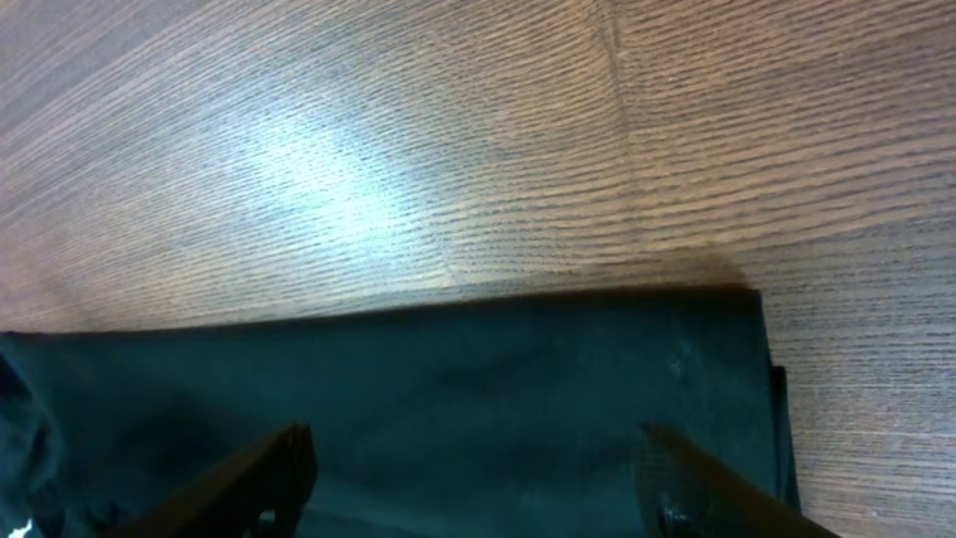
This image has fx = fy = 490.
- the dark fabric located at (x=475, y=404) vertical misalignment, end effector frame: 63mm down
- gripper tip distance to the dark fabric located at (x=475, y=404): 107mm
